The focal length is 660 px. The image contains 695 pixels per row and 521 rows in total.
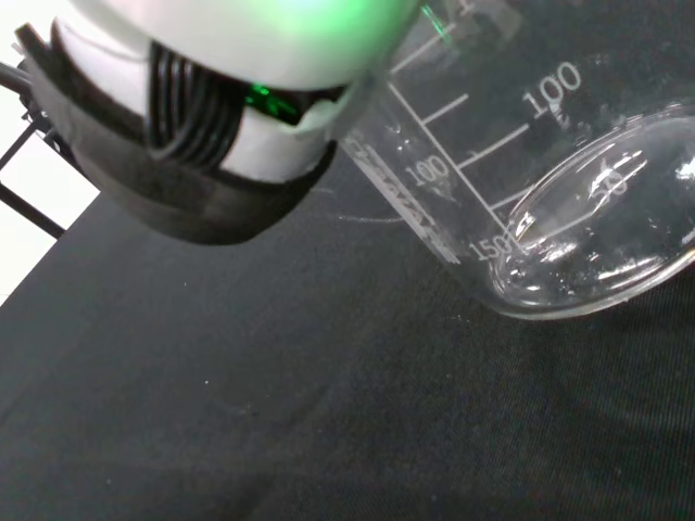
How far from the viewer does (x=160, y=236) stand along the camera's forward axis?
412 mm

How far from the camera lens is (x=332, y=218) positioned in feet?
0.872

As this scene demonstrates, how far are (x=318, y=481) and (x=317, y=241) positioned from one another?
4.54 inches

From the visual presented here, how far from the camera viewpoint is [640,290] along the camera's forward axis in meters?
0.139

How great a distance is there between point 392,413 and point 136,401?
0.139m

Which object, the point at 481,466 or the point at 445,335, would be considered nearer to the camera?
the point at 481,466

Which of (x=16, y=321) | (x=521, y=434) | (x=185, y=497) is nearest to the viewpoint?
(x=521, y=434)

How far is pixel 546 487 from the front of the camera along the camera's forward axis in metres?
0.122

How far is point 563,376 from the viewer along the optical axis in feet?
0.452

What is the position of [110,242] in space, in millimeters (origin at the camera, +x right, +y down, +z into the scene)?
(-175, -14, 487)

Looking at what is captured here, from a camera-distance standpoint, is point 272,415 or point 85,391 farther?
point 85,391

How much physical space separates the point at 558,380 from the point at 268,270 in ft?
0.507

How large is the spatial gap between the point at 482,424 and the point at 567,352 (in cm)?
2.4

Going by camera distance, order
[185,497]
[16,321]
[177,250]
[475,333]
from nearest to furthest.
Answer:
[475,333]
[185,497]
[177,250]
[16,321]

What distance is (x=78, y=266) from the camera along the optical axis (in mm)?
496

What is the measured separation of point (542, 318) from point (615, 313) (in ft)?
0.054

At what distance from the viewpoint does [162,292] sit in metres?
0.335

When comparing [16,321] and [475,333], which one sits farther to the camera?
[16,321]

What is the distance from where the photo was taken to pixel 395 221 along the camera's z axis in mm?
230

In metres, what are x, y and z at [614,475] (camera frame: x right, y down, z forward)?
(0.046, 0.037, 0.116)

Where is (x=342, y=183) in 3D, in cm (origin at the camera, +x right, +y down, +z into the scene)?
(-0.3, -3.3, 28.5)

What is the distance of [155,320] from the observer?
31.3 centimetres

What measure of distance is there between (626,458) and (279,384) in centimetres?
11.3
